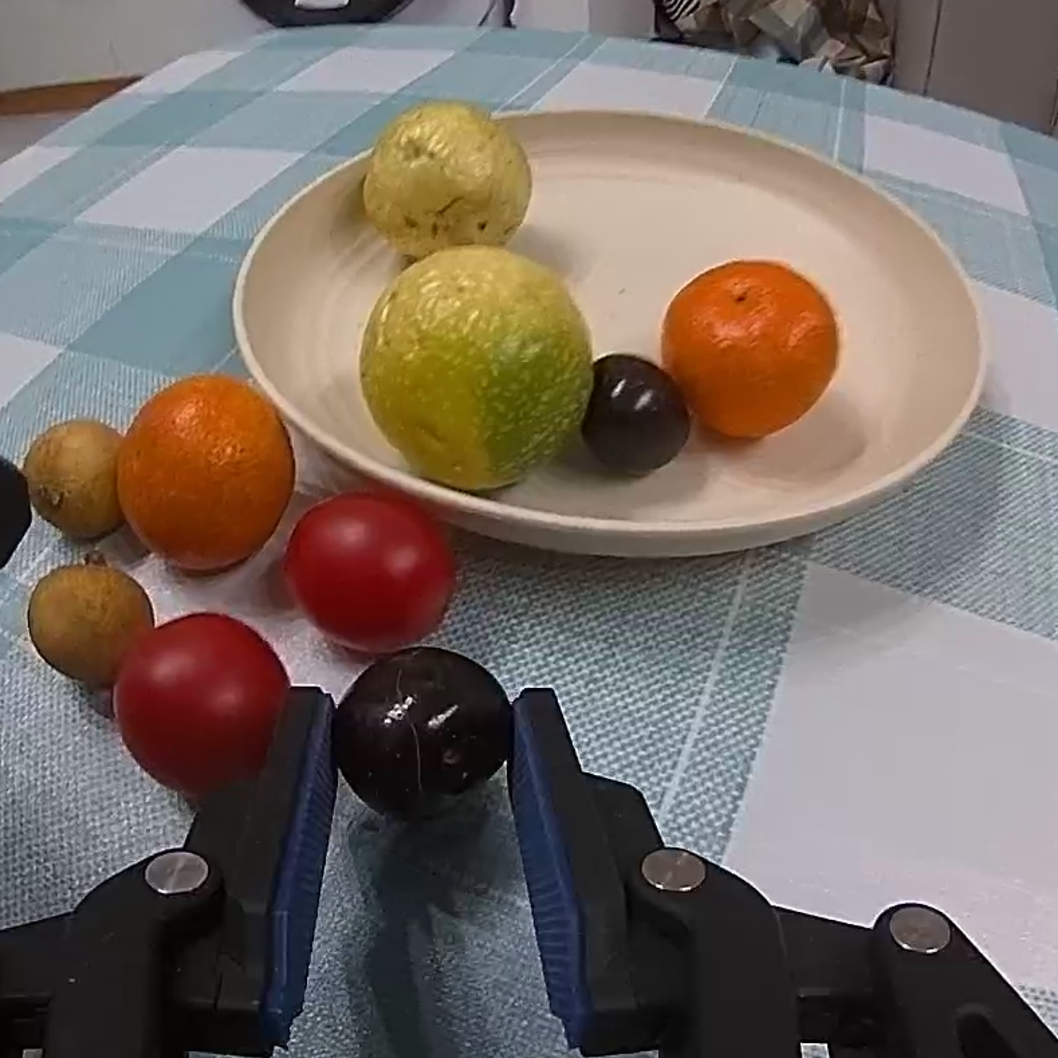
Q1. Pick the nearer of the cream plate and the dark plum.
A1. The dark plum

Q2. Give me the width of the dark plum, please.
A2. Roughly 1.0 inches

